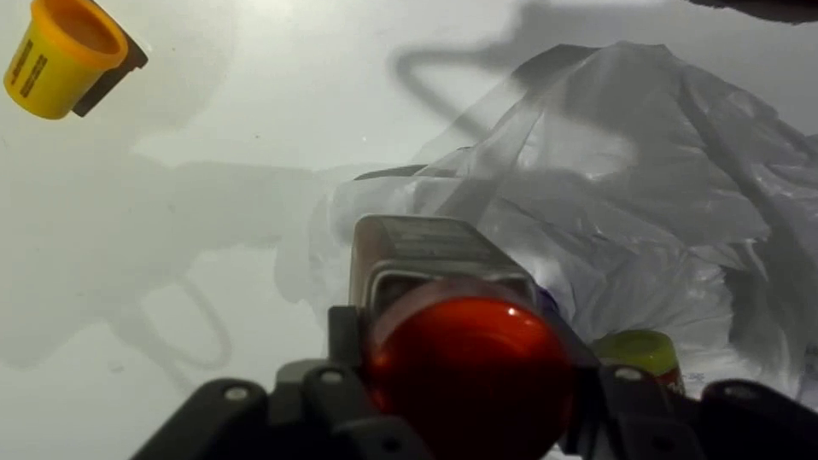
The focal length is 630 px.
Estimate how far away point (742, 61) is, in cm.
32.4
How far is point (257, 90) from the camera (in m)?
0.360
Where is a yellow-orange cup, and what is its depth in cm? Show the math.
Position in the image: (73, 47)
Endpoints: (10, 96), (98, 7)
Size in the image = sqrt((98 - 10)**2 + (96 - 7)**2) = 125 px
True size ~ 6.8 cm
Depth = focal length * true size / size in the image = 630 * 6.8 / 125 = 34.3 cm
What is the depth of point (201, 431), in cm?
10.6
